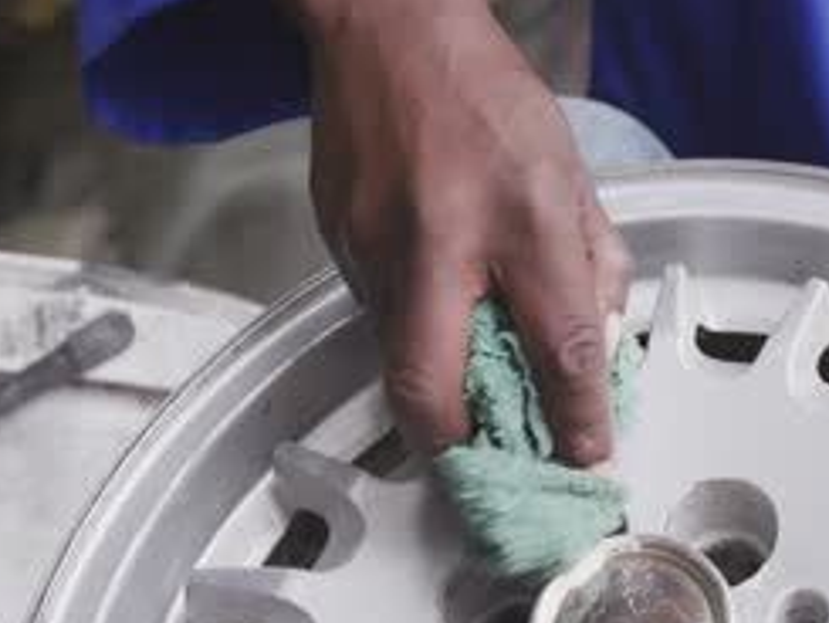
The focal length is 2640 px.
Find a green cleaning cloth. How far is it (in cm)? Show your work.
Pixel: (522, 462)
Edge pixels: (495, 303), (543, 573)
Apparent size = √((543 - 495)² + (573 - 303)²) = 274 px
Actual size ≈ 8.2 cm
Distance = focal length × actual size / apparent size = 2640 × 8.2 / 274 = 79.0 cm
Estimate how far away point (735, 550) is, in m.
0.827
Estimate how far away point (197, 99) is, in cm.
97.5
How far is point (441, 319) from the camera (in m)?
0.807
